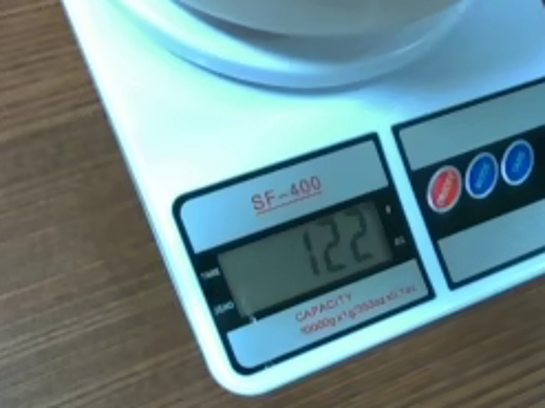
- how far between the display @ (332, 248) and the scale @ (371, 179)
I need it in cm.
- Around 2.5cm.
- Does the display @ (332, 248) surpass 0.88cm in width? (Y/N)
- Y
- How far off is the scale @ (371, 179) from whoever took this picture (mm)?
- 224mm or so.
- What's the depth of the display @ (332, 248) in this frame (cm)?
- It's about 21.9cm away.
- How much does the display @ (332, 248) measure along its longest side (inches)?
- Estimated 2.0in.
